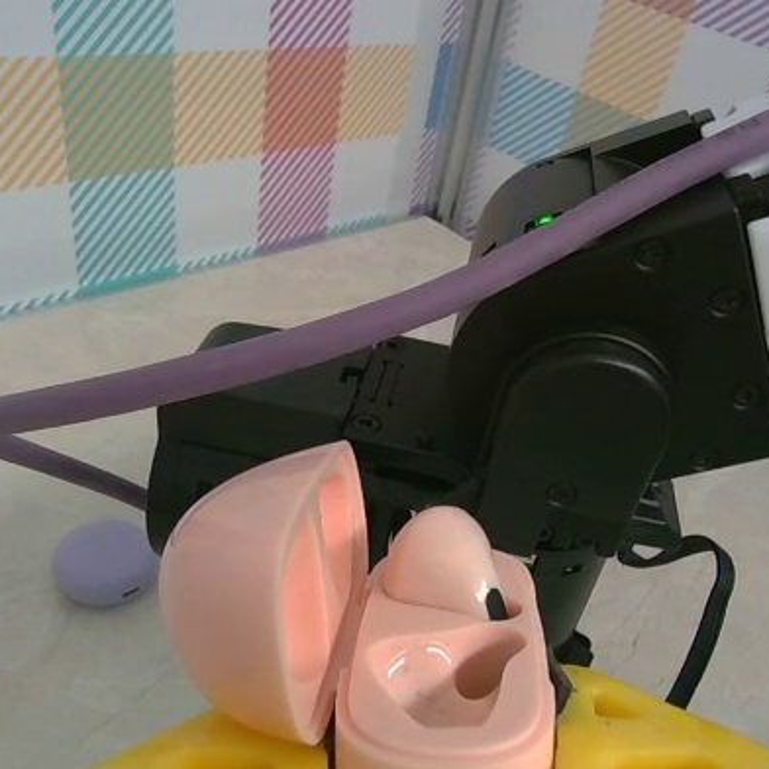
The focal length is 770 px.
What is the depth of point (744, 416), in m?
0.156
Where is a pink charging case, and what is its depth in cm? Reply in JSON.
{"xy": [436, 689], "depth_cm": 7.6}
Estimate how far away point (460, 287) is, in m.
0.135
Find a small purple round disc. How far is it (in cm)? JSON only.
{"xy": [104, 560], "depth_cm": 38.6}
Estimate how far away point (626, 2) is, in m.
0.697
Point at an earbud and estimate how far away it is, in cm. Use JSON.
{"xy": [440, 565], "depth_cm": 8.4}
